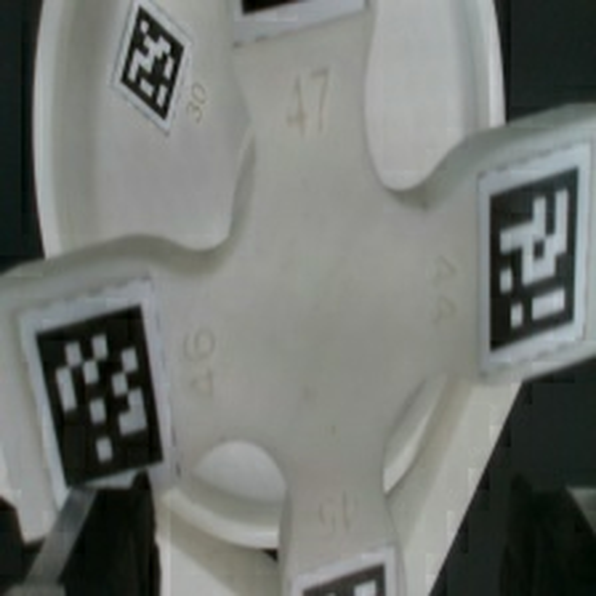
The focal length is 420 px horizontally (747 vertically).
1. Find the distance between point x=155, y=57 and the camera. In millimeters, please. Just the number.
180
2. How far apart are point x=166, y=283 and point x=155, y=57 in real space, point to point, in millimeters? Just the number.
119
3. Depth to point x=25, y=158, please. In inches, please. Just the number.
7.2
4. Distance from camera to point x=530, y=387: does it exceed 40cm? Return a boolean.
False
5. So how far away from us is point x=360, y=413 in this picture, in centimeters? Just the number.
9.1
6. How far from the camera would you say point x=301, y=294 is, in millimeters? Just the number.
84
